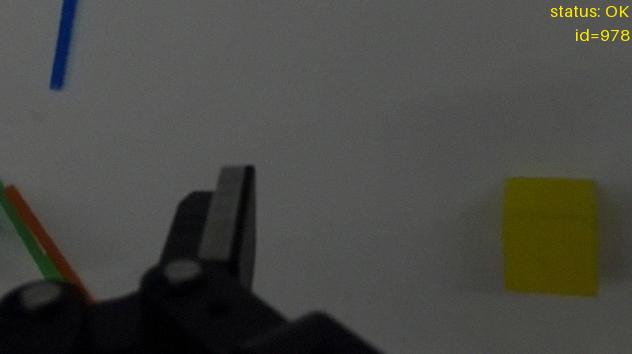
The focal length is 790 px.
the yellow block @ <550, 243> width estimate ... 50 mm
